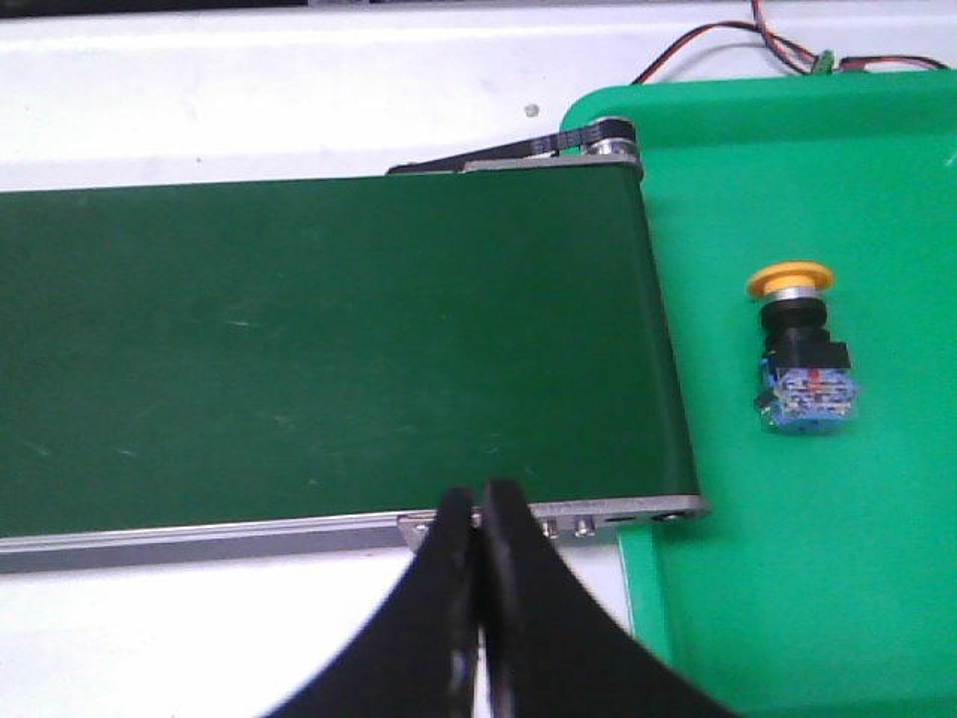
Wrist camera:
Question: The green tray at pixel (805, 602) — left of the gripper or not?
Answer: No.

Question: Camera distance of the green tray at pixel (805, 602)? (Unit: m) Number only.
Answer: 0.314

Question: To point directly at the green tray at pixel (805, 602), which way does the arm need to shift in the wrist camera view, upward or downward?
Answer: down

